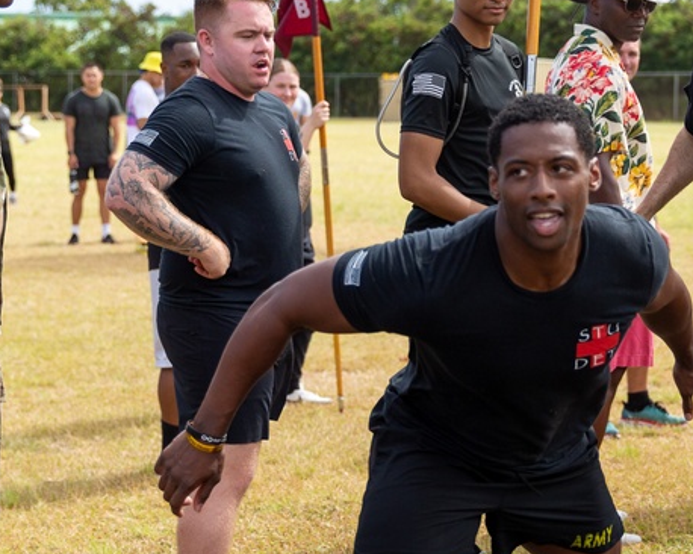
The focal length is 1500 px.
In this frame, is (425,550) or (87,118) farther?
(87,118)

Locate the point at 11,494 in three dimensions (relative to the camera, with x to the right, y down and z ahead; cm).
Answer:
(-165, 107, 763)

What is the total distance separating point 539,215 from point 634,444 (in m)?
5.06

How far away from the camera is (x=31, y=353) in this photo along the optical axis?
38.1 feet

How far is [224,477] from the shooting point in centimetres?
516

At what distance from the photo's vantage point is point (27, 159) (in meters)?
36.8

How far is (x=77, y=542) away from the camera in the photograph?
6725 millimetres

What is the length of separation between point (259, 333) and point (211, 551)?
1.58 meters

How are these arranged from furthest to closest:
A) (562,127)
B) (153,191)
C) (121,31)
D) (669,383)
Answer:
(121,31) > (669,383) > (153,191) > (562,127)

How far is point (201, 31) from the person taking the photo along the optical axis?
16.9ft

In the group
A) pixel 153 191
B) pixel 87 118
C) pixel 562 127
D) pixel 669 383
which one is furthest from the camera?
pixel 87 118

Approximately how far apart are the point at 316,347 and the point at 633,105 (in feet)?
18.5

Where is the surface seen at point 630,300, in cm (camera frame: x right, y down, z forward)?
(73, 6, 382)

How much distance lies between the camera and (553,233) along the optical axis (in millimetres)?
3558

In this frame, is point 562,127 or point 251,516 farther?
point 251,516

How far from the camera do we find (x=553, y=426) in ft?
12.8

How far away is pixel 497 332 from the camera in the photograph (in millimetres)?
3685

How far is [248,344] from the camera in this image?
3.78m

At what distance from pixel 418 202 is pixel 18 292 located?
9.83m

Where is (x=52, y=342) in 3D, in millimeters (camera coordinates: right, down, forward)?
(-2293, 515, 12036)

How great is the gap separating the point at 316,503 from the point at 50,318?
6.46m

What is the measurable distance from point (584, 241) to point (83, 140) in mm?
15237

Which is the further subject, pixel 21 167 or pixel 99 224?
pixel 21 167
